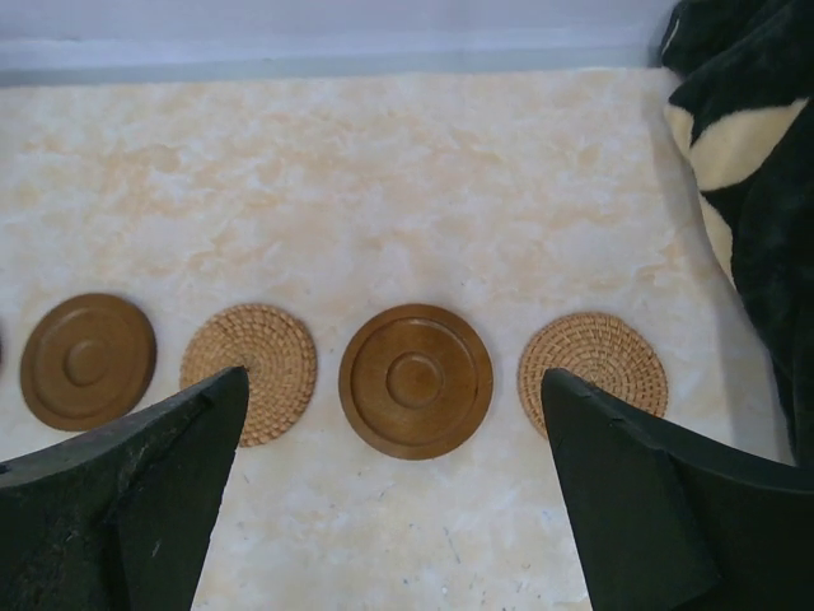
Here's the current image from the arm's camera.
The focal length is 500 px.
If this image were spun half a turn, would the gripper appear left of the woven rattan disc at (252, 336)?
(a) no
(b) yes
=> b
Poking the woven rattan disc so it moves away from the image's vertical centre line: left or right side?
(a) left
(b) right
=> b
